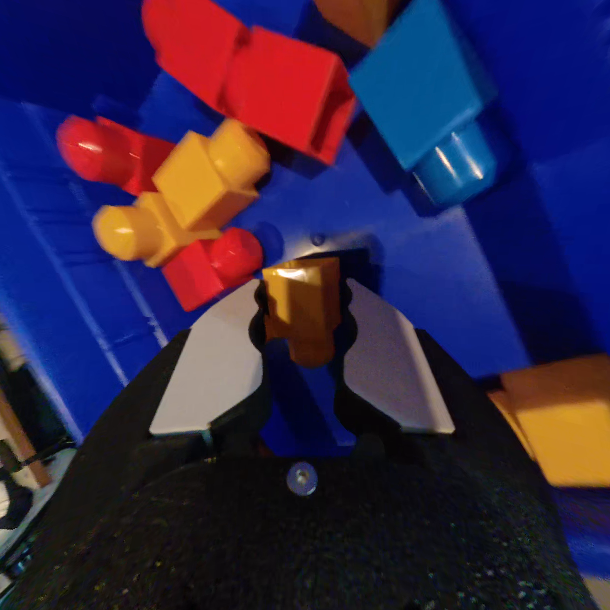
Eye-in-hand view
**Length of the straight line joining the orange block at pixel (302,303) and the blue bin at pixel (412,264)?**
The distance from the orange block at pixel (302,303) to the blue bin at pixel (412,264) is 2.3 inches.

**From the camera, how far is the small red block at pixel (211,267)?**
From the look of it, the small red block at pixel (211,267) is 5.6 inches from the camera.

**Report the depth value at the orange block at pixel (302,303).**
The orange block at pixel (302,303) has a depth from the camera of 4.8 inches.

**Looking at this photo, what's the depth of the blue bin at pixel (412,264)?**
The scene depth at the blue bin at pixel (412,264) is 5.0 inches.

**How far is the point at (377,602) from where the picture was taken?**
The z-distance from the camera to the point at (377,602) is 1.4 inches.

**How far is the small red block at pixel (211,267) from the blue block at pixel (429,105)?**
Between the small red block at pixel (211,267) and the blue block at pixel (429,105), the distance is 4.7 inches.

**So how far away from us is the big red block at pixel (264,85) in this picture?**
The camera's distance to the big red block at pixel (264,85) comes out to 4.0 inches.

**Depth estimate for the blue block at pixel (429,105), please.**
Measured from the camera, the blue block at pixel (429,105) is 3.2 inches away.

